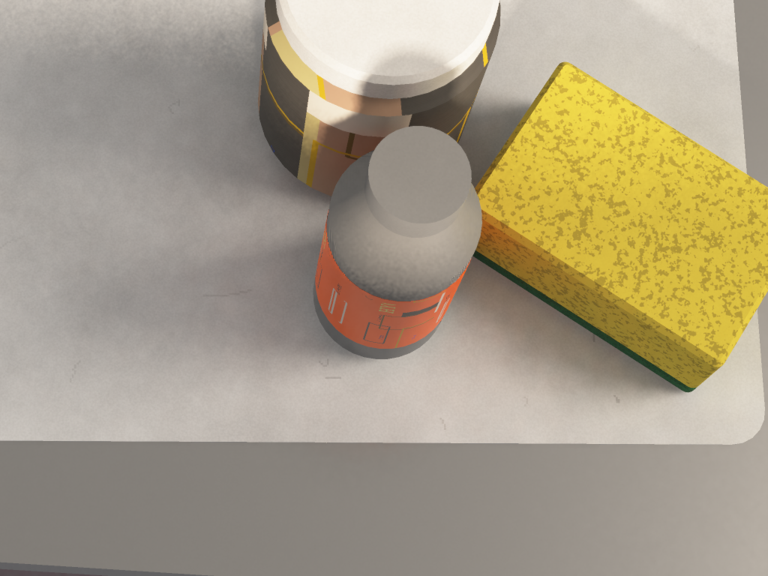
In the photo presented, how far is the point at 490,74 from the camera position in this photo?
0.651 m

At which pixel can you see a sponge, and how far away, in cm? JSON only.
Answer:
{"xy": [627, 228], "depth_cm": 59.6}

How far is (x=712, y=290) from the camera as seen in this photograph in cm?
59.2

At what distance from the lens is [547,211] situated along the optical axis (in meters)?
0.595

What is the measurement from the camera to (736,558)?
0.609 m

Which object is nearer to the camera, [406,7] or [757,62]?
[406,7]

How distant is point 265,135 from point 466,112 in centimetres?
7.9

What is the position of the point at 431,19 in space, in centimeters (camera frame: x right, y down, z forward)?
(1.5, -8.2, 53.8)

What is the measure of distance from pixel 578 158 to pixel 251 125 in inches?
4.76

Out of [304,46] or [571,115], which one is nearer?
[304,46]

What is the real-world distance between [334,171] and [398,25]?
0.080 meters

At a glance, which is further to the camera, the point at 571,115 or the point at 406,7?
the point at 571,115

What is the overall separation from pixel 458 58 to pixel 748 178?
12.8 cm

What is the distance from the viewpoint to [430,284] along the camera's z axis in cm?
53.4

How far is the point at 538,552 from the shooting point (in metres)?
0.603

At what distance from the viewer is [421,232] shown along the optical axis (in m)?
0.509

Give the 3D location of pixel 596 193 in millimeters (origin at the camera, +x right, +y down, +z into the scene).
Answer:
(73, -32, 598)

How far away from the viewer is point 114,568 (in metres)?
0.587
